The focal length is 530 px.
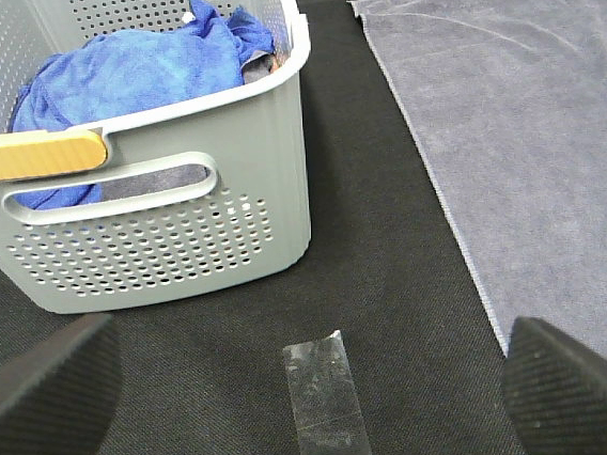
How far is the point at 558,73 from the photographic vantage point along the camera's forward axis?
0.566 meters

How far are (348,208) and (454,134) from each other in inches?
5.61

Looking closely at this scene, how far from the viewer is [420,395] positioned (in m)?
0.362

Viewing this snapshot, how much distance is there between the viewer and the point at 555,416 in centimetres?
10.1

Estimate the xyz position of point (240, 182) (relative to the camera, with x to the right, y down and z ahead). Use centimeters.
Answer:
(-4.0, -2.9, 34.0)

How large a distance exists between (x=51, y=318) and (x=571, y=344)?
413 millimetres

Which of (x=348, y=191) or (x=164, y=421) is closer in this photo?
(x=164, y=421)

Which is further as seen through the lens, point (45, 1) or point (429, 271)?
point (45, 1)

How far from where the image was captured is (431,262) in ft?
1.405

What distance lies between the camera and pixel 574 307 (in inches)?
15.42

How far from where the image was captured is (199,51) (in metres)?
0.507

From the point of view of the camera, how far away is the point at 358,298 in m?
0.413

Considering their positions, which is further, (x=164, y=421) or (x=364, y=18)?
(x=364, y=18)

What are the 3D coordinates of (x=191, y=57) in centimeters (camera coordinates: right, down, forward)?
(-10.5, -16.1, 49.7)

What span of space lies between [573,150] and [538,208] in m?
0.086

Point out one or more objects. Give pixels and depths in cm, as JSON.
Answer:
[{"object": "blue cloth", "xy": [137, 68], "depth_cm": 43.9}]

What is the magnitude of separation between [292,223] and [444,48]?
0.348m

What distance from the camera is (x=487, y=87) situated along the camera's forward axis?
1.845 ft
